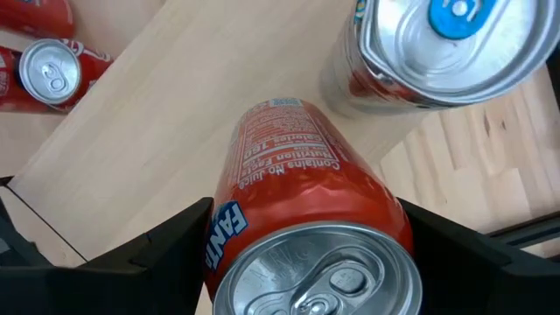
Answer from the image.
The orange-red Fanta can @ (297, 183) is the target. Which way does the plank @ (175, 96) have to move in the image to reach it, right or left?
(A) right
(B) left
A
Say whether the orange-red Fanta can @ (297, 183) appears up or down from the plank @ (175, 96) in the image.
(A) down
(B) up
A
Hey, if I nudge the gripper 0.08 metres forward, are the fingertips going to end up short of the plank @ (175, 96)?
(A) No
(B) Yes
B
